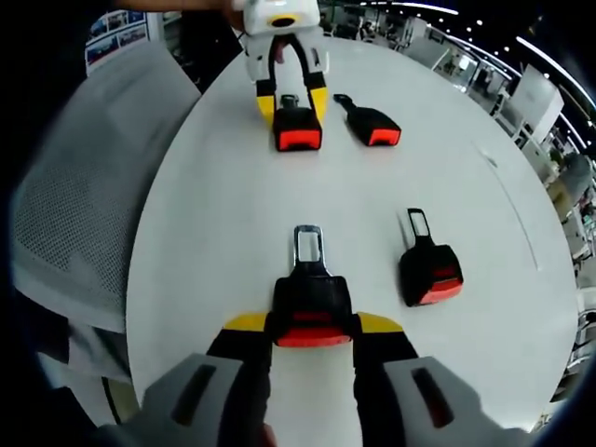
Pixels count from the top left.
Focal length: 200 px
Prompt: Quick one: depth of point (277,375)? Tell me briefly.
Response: The camera sees point (277,375) at a depth of 10.9 cm.

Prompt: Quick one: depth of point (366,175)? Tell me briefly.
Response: The camera sees point (366,175) at a depth of 20.2 cm.

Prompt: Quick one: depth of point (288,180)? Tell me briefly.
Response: The camera sees point (288,180) at a depth of 19.1 cm.

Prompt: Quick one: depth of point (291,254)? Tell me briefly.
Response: The camera sees point (291,254) at a depth of 15.4 cm.

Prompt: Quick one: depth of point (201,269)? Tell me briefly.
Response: The camera sees point (201,269) at a depth of 14.3 cm.

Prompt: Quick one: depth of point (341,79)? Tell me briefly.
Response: The camera sees point (341,79) at a depth of 36.0 cm.

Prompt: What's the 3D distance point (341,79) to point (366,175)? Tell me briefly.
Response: The Euclidean distance from point (341,79) to point (366,175) measures 33.1 cm.

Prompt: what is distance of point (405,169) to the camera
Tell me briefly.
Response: Looking through the camera, point (405,169) is about 21.3 cm away.

